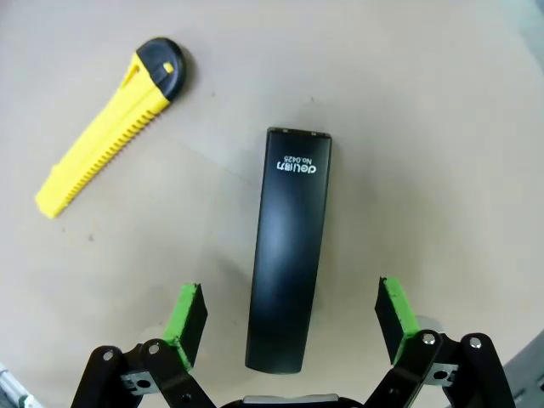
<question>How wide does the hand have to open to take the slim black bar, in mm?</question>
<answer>26 millimetres</answer>
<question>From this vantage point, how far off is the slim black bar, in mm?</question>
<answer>126 millimetres</answer>
